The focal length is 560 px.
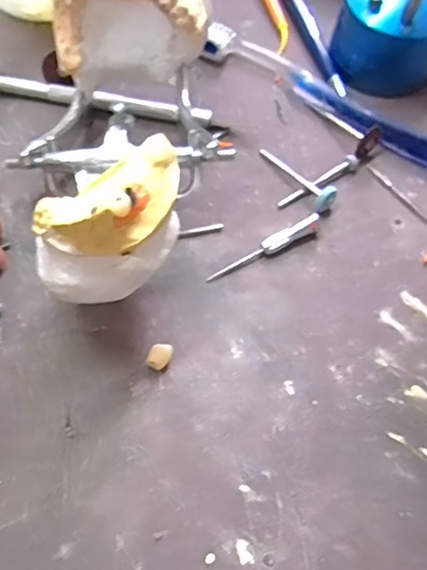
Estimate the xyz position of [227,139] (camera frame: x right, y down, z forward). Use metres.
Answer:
(0.007, -0.075, 0.301)

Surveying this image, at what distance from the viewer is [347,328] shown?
0.843ft

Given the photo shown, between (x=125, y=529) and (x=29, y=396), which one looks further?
(x=29, y=396)

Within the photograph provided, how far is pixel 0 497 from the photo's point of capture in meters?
0.207

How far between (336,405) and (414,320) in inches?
2.25

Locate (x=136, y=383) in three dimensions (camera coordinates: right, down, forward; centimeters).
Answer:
(-3.3, 4.2, 23.5)

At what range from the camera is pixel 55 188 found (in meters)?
0.263

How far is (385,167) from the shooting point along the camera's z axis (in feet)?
0.991

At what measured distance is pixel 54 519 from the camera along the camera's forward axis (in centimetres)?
20.6

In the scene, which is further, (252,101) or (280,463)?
(252,101)

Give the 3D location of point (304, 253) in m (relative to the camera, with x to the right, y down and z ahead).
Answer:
(0.043, -0.014, 0.274)

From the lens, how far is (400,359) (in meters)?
0.253

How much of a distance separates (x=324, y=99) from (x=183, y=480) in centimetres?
20.9

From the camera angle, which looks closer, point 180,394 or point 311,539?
point 311,539

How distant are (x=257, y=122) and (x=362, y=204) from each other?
71 mm

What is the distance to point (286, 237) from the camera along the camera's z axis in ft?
0.888

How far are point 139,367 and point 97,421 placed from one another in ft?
0.097

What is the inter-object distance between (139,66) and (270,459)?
0.628 ft

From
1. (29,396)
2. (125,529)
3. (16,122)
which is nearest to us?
(125,529)

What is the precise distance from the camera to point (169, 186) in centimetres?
20.4

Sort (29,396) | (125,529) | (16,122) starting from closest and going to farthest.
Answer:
(125,529), (29,396), (16,122)

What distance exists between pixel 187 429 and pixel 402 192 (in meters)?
0.163

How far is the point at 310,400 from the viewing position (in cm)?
23.9
